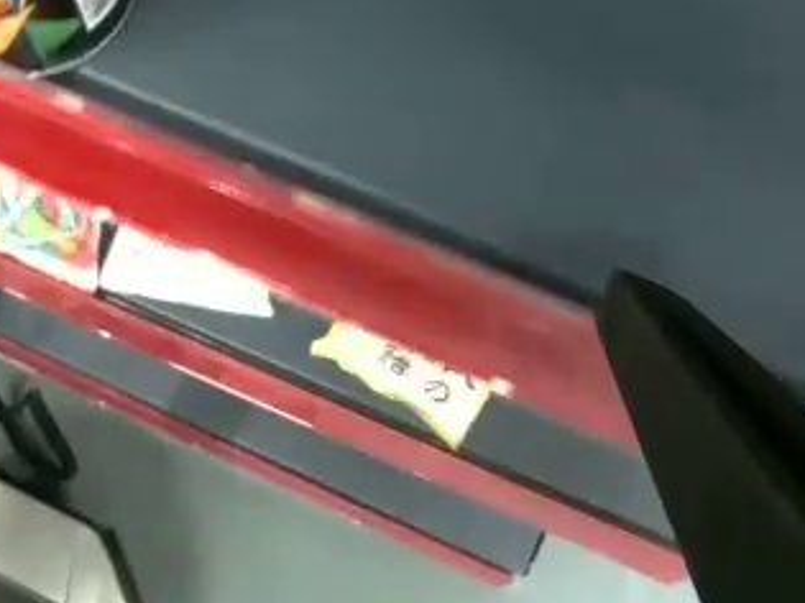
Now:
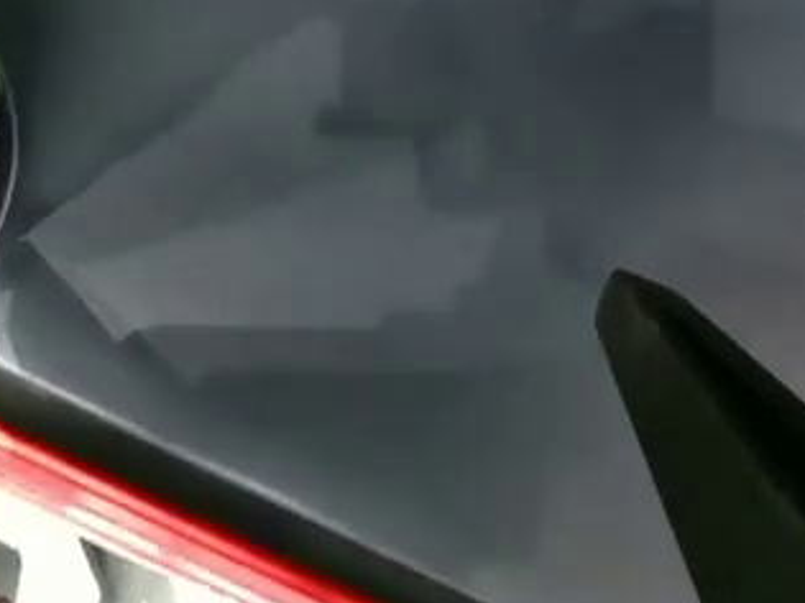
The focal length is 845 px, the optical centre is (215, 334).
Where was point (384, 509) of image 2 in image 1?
[355, 167]
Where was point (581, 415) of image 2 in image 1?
[477, 110]
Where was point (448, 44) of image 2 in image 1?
out of view
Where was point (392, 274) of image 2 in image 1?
[354, 34]
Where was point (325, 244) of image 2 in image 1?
[313, 18]
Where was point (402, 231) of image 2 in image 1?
[359, 10]
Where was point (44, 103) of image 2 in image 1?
out of view
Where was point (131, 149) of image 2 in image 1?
out of view
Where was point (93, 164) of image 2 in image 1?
out of view
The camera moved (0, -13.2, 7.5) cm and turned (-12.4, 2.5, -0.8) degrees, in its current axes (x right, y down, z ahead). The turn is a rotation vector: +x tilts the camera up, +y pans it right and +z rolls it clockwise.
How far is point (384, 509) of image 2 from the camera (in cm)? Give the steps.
Match in image 1: (355, 167)
Lens distortion: small
With the camera's turn undone = (355, 167) rotated by (12.4, -2.5, 0.8) degrees = (329, -31)
Parallax in y = -31 − 509 = -540 px
Pixels from centre = -31 − 334 = -365 px
Depth = (focal length × move down − pixels from centre × move ahead) ÷ parallax = (845 × (-13.2) − (-365) × 7.5) ÷ (-540) = (-11154 − (-2737.5)) ÷ (-540) = -8416.5 ÷ (-540) = 15.6 cm
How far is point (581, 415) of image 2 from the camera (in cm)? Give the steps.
Match in image 1: (477, 110)
Lens distortion: small
With the camera's turn undone = (477, 110) rotated by (12.4, -2.5, 0.8) degrees = (462, -93)
Parallax in y = -93 − 415 = -508 px
Pixels from centre = -93 − 334 = -427 px
Depth = (focal length × move down − pixels from centre × move ahead) ÷ parallax = (845 × (-13.2) − (-427) × 7.5) ÷ (-508) = (-11154 − (-3202.5)) ÷ (-508) = -7951.5 ÷ (-508) = 15.7 cm
